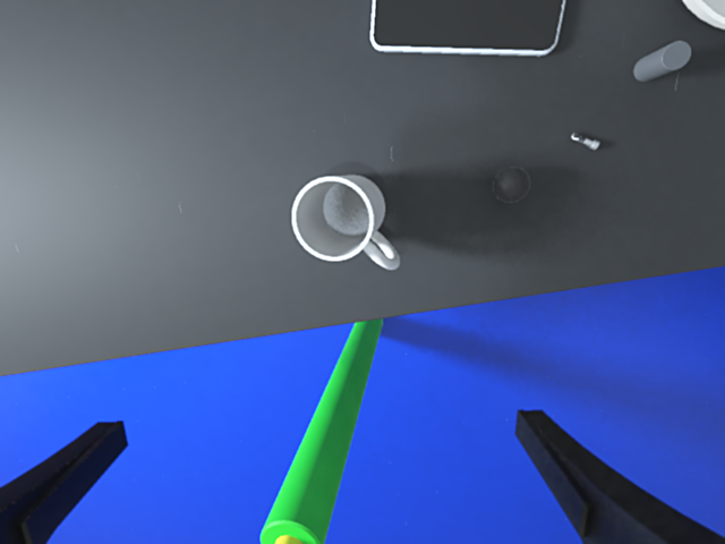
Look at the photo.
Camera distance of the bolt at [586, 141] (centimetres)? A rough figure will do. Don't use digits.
thirty-two centimetres
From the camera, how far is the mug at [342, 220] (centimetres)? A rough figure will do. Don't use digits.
thirty-eight centimetres
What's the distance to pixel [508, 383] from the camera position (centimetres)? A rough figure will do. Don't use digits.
one hundred twenty-three centimetres
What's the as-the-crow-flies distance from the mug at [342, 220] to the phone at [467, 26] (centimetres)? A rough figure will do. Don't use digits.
twenty-one centimetres
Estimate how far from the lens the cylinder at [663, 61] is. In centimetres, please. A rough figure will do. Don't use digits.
twenty-seven centimetres
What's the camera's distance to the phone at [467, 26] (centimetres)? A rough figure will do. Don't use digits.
thirty-one centimetres
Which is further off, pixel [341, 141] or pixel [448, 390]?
pixel [448, 390]
